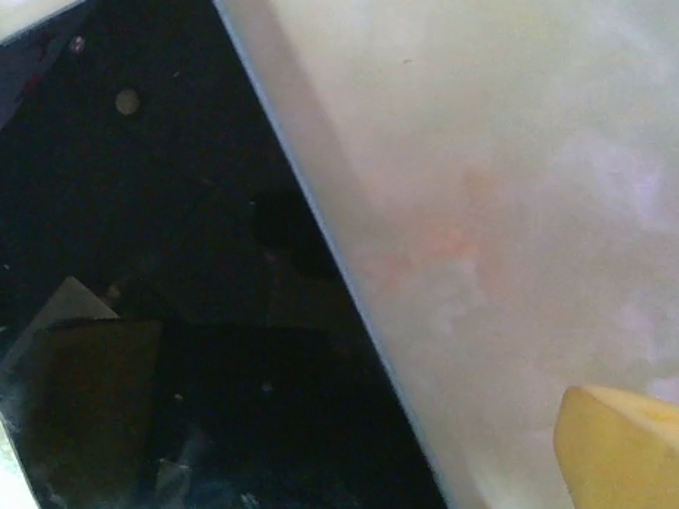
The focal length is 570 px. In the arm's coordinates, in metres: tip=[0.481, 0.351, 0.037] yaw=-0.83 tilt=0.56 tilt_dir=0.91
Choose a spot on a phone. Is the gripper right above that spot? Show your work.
Phone: pixel (169, 284)
Where the gripper would land: (276, 405)
Gap right in the picture ≈ -0.019 m
Gap up in the picture ≈ 0.022 m
Picture right, in the arm's axes = (cos(yaw), sin(yaw)) = (cos(-0.83), sin(-0.83)) = (0.675, -0.738)
Picture up, in the arm's axes = (-sin(yaw), cos(yaw)) = (0.738, 0.675)
Move = gap right * picture right + gap up * picture up = -0.019 * (0.675, -0.738) + 0.022 * (0.738, 0.675) = (0.003, 0.029) m
Target = tip + move = (0.481, 0.351) + (0.003, 0.029) = (0.484, 0.380) m
Distance to move = sqrt(0.003^2 + 0.029^2) = 0.029 m
Lined up (within 0.02 m)? 0.029 >= 0.02, so no
